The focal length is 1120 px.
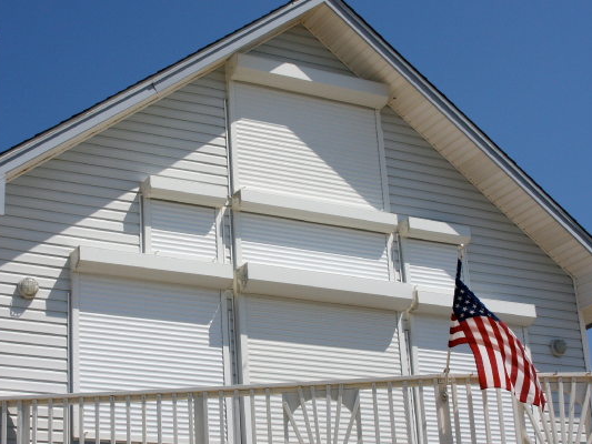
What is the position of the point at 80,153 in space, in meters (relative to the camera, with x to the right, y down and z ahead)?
(-2.48, -0.79, 12.84)

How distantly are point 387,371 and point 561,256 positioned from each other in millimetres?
3409

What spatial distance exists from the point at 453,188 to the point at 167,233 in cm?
441

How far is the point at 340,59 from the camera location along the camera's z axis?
15.4 metres

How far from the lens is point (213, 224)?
13341mm

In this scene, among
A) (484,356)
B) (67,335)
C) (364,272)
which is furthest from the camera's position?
(364,272)

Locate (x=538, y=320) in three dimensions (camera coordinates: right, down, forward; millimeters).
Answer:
(3247, 1319, 15151)

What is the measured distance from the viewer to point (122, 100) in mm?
12620

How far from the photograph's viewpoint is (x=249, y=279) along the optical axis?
12903 millimetres

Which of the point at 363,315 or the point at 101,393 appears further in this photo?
the point at 363,315

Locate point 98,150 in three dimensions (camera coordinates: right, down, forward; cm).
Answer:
(-230, -84, 1298)

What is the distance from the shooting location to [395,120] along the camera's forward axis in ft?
50.5

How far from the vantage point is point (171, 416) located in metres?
12.2

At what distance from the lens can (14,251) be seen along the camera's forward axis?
473 inches

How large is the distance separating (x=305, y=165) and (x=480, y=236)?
2.69m

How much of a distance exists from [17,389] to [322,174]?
4.99 meters

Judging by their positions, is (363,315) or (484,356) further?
(363,315)

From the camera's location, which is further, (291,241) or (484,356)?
(291,241)

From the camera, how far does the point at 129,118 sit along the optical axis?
13307 millimetres

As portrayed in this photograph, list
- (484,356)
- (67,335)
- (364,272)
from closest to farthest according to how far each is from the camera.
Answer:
(484,356)
(67,335)
(364,272)

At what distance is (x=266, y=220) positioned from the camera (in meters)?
13.7

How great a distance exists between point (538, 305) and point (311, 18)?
194 inches

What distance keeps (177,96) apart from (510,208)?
16.2 ft
